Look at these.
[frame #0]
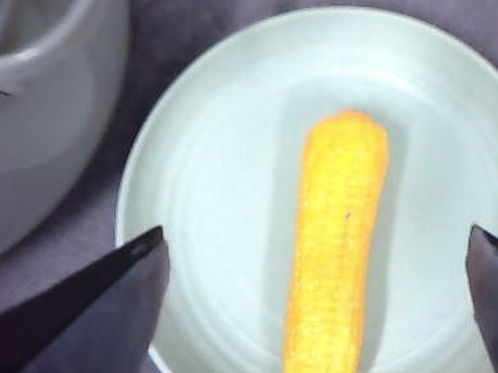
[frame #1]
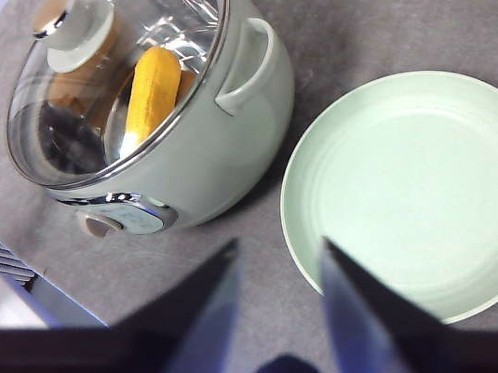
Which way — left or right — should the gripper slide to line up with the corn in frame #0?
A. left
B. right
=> B
